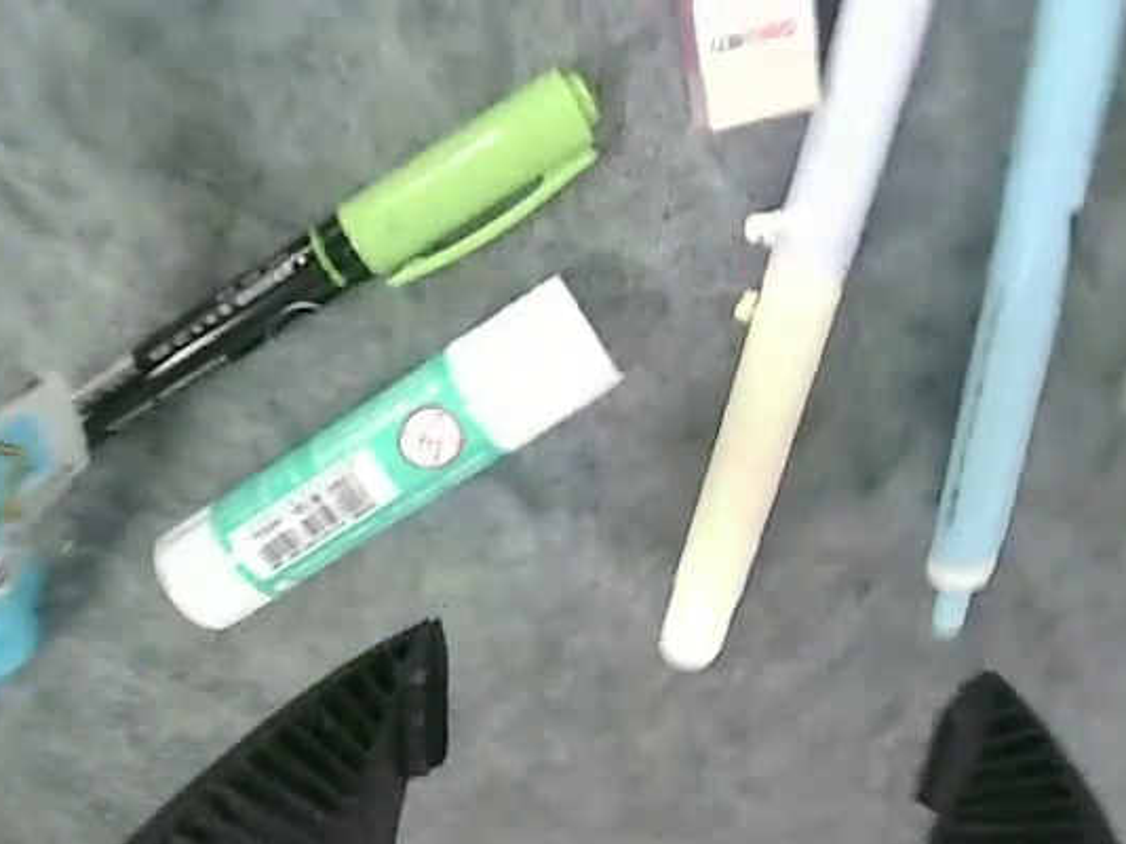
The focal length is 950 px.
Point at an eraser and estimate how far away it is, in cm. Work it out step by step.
Pixel: (753, 41)
Edge pixels: (697, 66), (820, 59)
Apparent span = sqrt((820 - 697)^2 + (66 - 59)^2) = 123 px
Actual span: about 1.7 cm
Distance = focal length * actual span / apparent span = 950 * 1.7 / 123 = 13.1 cm
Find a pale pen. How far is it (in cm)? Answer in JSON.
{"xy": [774, 380], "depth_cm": 15.9}
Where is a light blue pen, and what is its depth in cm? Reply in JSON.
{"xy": [1017, 296], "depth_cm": 15.6}
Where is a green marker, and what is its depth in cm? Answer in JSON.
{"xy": [361, 222], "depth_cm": 14.6}
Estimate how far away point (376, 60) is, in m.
0.15
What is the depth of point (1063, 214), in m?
0.15
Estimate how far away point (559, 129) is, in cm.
14.2
